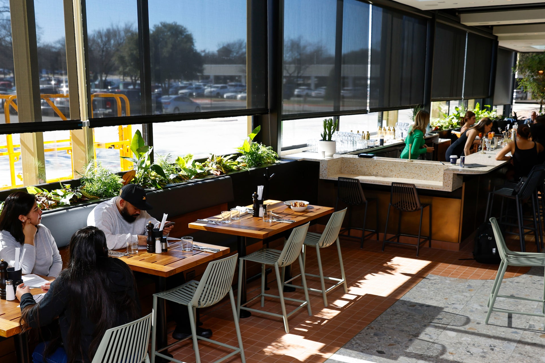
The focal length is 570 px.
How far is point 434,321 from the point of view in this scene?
15.9 feet

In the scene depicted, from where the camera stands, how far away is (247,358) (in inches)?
168

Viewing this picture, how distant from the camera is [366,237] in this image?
758 cm

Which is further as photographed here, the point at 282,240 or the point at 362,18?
the point at 362,18

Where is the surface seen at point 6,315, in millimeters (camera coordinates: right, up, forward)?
(-1403, -712, 3096)

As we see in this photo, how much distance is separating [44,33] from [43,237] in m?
1.79

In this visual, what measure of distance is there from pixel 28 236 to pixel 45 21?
1.90m

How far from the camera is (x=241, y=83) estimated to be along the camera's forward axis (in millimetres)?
7071

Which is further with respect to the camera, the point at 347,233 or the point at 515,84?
the point at 515,84

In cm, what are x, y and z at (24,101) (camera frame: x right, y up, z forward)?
(-194, 62, 468)

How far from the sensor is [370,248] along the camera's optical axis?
725 centimetres

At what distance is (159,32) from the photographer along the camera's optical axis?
5854mm

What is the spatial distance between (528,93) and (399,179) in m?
16.1

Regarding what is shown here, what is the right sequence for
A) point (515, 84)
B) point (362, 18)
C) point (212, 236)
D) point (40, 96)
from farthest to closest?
point (515, 84) > point (362, 18) > point (212, 236) > point (40, 96)

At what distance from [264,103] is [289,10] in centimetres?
129

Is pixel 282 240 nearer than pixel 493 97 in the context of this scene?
Yes

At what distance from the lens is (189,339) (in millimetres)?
4586

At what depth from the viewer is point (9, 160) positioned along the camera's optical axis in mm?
4974

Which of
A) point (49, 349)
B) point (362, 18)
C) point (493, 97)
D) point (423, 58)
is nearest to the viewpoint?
point (49, 349)

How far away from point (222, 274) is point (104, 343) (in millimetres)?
1255

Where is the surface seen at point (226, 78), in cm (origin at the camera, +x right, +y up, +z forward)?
(-53, 119, 680)

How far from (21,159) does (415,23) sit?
27.5 feet

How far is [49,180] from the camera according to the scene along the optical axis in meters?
5.09
